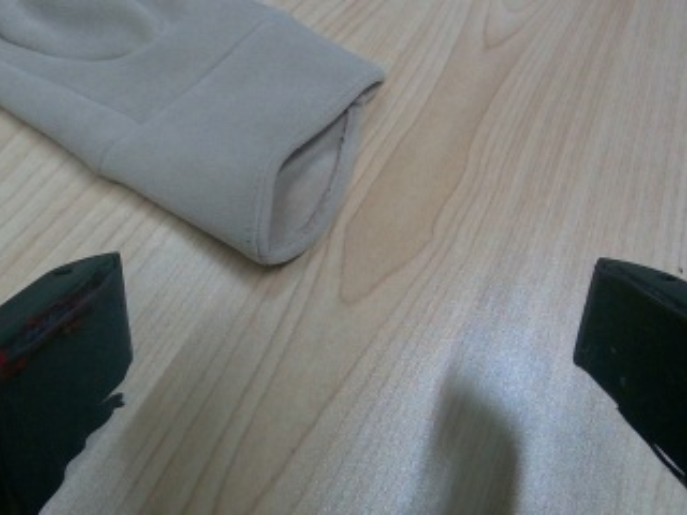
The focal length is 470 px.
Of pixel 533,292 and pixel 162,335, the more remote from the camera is pixel 533,292.
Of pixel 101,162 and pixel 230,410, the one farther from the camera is pixel 101,162.
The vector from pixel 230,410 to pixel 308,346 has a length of 23 millimetres.
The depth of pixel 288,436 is 102 millimetres.
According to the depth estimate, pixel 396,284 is 126 millimetres from the camera.
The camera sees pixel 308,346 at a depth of 113 millimetres.
